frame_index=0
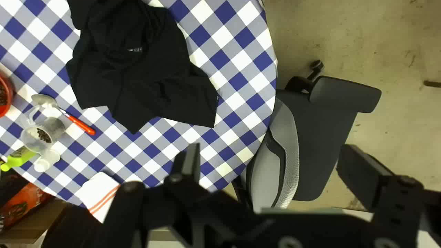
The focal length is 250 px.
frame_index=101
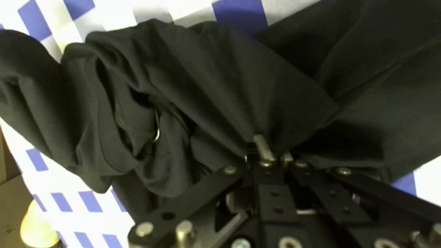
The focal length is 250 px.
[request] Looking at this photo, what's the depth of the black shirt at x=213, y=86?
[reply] roughly 198 mm
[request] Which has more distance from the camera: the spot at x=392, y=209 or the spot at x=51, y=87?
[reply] the spot at x=51, y=87
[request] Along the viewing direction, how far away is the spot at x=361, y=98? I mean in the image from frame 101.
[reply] roughly 181 mm
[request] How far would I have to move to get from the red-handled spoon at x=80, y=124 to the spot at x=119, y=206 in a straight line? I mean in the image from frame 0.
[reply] roughly 757 mm
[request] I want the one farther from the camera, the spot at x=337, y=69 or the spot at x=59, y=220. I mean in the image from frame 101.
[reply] the spot at x=59, y=220
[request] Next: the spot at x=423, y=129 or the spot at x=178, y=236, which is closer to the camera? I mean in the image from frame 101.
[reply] the spot at x=178, y=236
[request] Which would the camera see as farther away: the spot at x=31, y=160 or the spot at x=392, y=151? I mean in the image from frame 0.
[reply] the spot at x=392, y=151
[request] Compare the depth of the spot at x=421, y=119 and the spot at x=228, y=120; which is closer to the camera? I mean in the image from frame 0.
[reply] the spot at x=228, y=120
